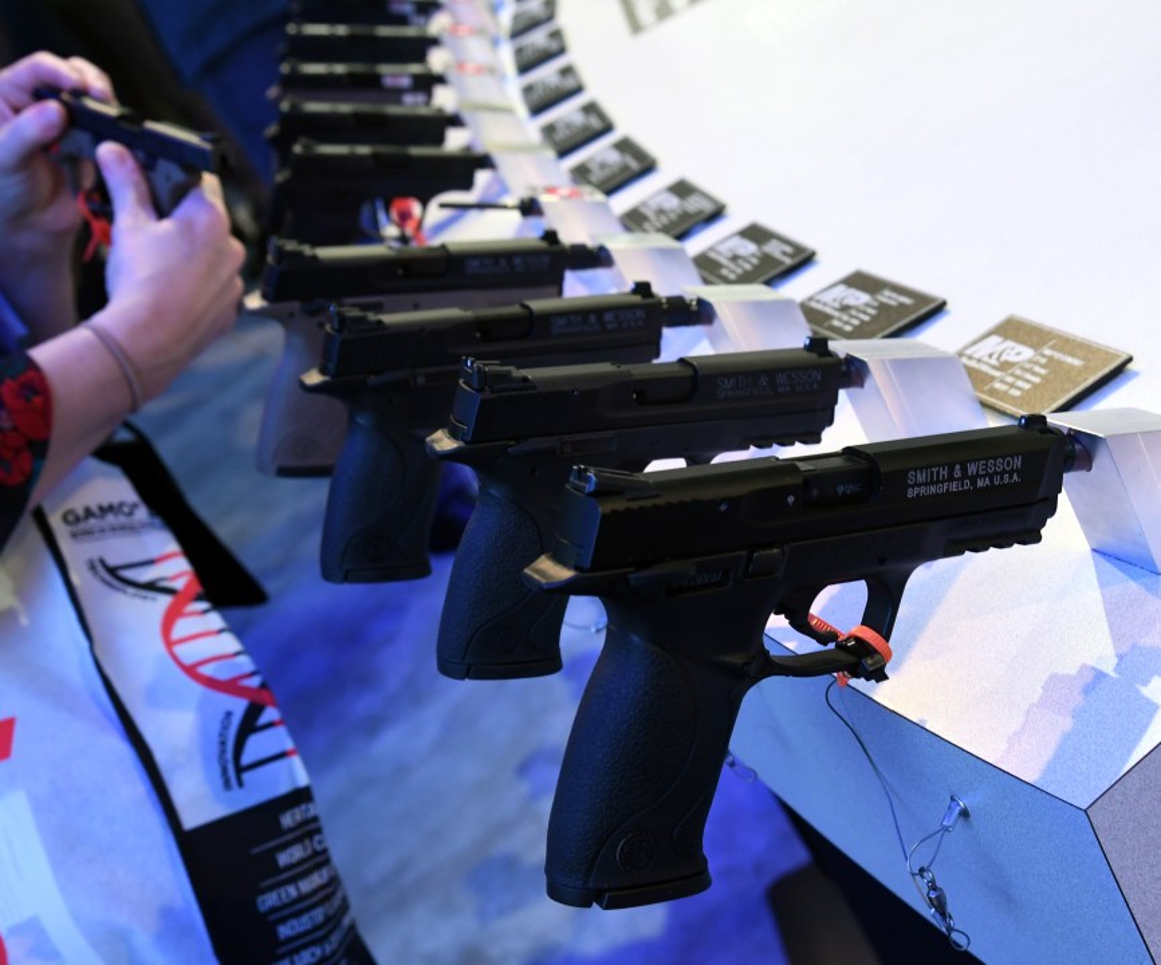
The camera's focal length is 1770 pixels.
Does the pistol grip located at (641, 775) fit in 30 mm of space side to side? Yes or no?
no
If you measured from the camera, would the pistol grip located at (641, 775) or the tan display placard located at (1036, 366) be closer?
pistol grip
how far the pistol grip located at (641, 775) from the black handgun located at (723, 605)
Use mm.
56
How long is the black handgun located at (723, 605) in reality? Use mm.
199
